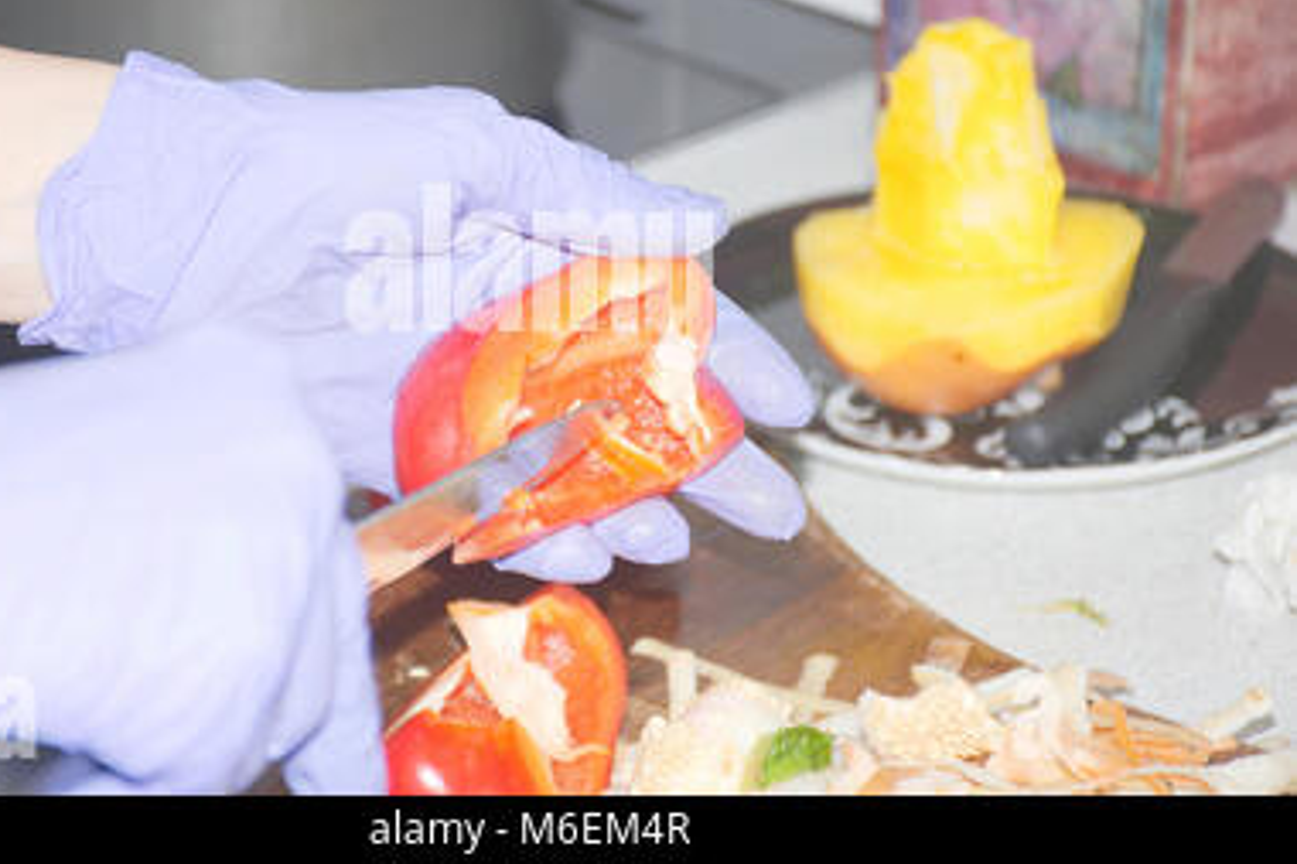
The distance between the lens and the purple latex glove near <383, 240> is 102 centimetres.
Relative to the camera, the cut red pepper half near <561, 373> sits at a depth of 101 centimetres.
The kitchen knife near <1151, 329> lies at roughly 111 centimetres from the camera.
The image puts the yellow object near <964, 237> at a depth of 110 centimetres.
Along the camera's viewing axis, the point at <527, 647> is 99 centimetres out.
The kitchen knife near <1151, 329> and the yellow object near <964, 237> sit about 6 centimetres from each other.
